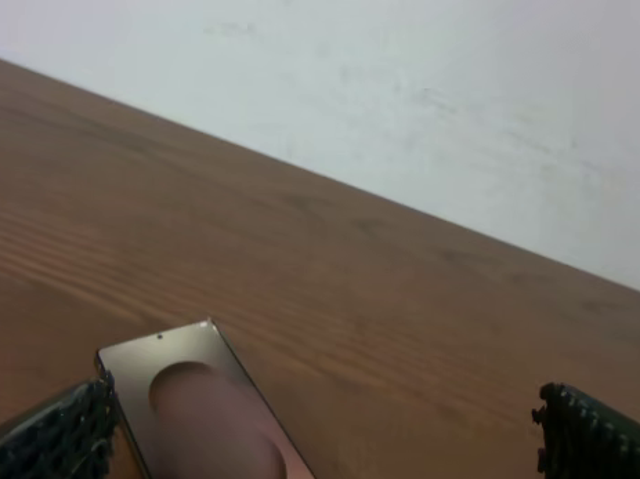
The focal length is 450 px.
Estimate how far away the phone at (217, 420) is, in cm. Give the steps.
True size ~ 7.5 cm
Endpoints: (134, 454), (264, 401)
Size in the image = sqrt((264 - 134)**2 + (454 - 401)**2) = 140 px
Distance from the camera = focal length * true size / size in the image = 450 * 7.5 / 140 = 24.1 cm
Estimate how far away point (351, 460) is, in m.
0.275
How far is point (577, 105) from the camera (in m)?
0.552
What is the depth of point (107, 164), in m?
0.449
